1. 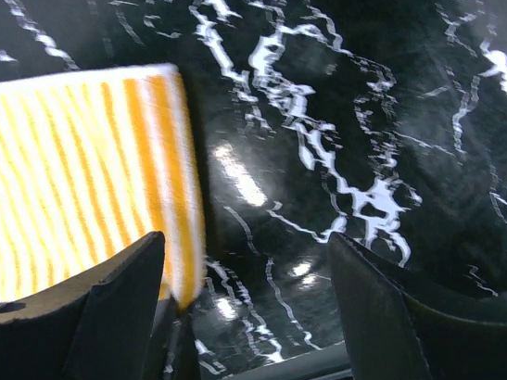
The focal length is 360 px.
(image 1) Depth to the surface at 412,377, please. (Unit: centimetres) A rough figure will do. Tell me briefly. Close to 7 centimeters.
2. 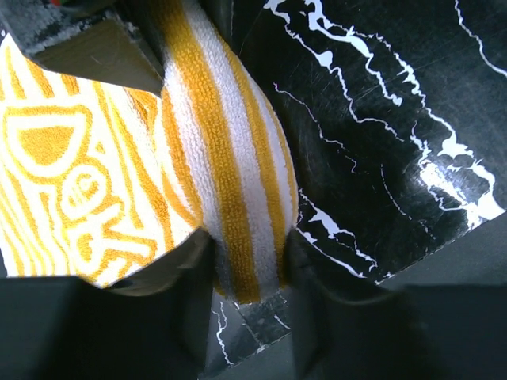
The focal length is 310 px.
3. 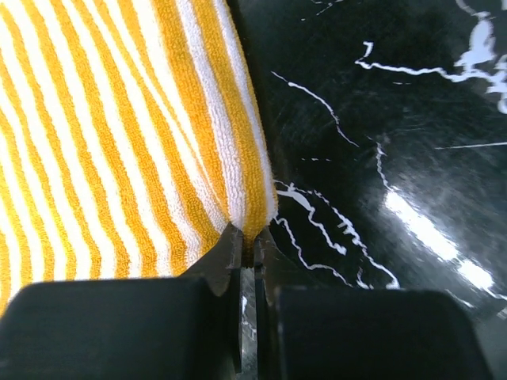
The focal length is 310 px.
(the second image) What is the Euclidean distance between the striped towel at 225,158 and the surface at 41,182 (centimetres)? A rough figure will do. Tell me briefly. Roughly 14 centimeters in a straight line.
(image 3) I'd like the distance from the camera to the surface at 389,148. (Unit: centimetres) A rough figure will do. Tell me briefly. That's 14 centimeters.
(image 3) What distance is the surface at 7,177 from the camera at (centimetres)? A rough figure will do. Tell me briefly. The depth is 19 centimeters.
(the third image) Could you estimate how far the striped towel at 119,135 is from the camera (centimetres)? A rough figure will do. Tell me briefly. Roughly 16 centimeters from the viewpoint.
